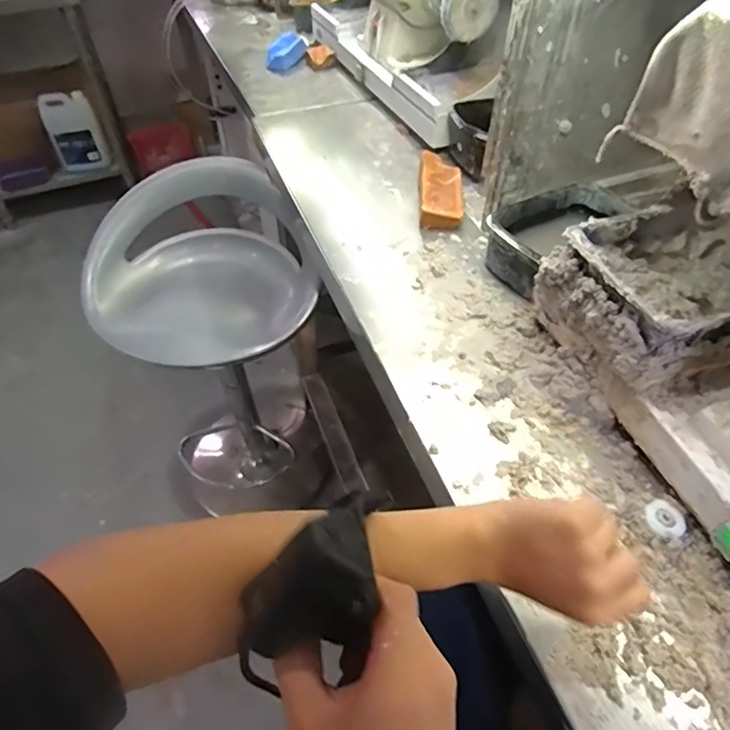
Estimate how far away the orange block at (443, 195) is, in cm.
79.4
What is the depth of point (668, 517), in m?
0.448
